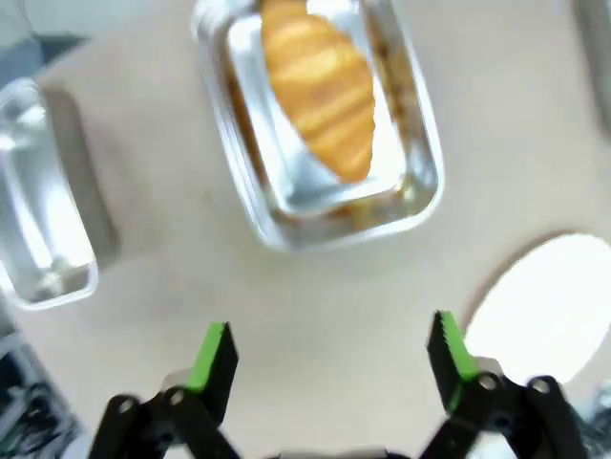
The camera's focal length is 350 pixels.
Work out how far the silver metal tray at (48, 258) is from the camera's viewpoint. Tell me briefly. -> Depth: 0.285 metres.
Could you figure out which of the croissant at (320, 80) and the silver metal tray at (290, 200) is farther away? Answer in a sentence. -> That would be the silver metal tray.
